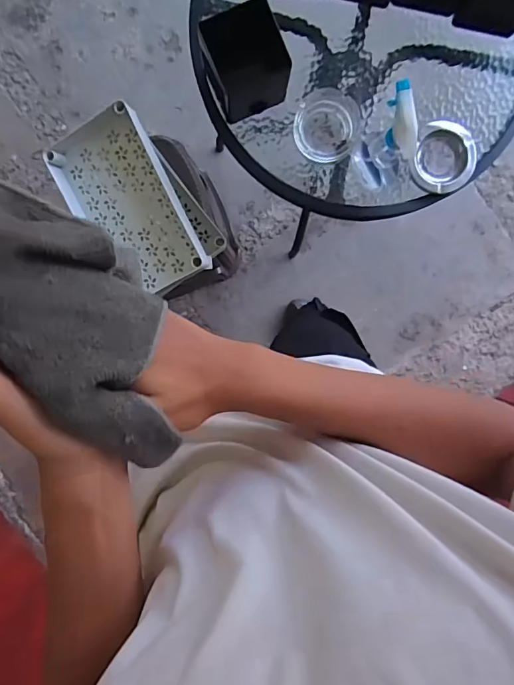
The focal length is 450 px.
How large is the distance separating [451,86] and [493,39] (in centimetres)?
11.1

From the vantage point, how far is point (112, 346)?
0.929 ft

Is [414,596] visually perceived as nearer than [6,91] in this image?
Yes

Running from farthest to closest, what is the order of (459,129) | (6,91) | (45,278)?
(6,91)
(459,129)
(45,278)

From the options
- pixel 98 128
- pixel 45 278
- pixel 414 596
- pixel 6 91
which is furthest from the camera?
pixel 6 91

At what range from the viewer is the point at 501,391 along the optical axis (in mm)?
1548

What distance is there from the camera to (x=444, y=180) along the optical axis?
78.5cm

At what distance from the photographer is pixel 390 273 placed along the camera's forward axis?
60.35 inches

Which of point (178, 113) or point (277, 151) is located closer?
point (277, 151)

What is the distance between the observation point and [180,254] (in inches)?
35.79

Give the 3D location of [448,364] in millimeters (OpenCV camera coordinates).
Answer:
(667, 75, 1559)

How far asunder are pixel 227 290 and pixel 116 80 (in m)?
0.77

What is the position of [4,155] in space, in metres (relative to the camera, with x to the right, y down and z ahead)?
(-0.822, -0.610, 1.462)

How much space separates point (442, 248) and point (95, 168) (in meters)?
1.13

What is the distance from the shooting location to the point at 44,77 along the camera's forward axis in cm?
145.2

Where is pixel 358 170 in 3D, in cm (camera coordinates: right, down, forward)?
(17.7, -29.7, 77.6)

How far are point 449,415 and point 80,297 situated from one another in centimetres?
28.1

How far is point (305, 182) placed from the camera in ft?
2.59

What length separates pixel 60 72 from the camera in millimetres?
1449

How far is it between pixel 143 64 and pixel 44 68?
0.32 metres

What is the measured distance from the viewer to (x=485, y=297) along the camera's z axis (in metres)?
1.55

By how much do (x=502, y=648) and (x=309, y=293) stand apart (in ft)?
4.67

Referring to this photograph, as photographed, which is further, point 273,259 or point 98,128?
point 273,259
